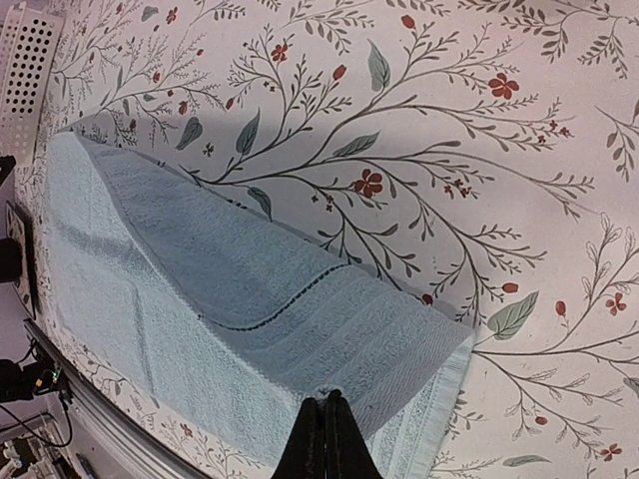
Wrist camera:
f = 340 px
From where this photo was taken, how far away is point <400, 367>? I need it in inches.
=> 5.9
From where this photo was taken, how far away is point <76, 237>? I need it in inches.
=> 14.0
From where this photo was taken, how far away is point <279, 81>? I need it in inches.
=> 7.9
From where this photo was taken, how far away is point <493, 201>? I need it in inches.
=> 6.1
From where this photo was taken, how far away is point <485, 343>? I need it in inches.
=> 6.4
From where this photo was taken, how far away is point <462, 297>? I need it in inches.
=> 6.6
